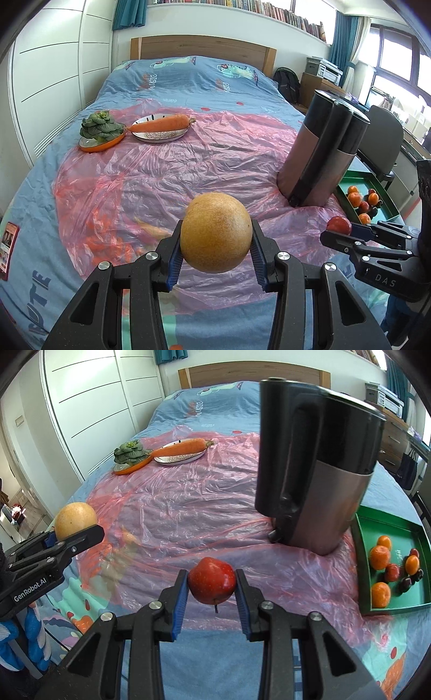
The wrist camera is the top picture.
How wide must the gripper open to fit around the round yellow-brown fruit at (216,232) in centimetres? The breadth of the round yellow-brown fruit at (216,232) is about 4.1 cm.
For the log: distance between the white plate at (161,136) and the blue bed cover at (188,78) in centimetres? distance from the white plate at (161,136) to the blue bed cover at (188,78) is roughly 78.5 cm
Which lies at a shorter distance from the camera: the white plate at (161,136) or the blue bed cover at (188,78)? Of the white plate at (161,136) and the blue bed cover at (188,78), the shallower in depth is the white plate.
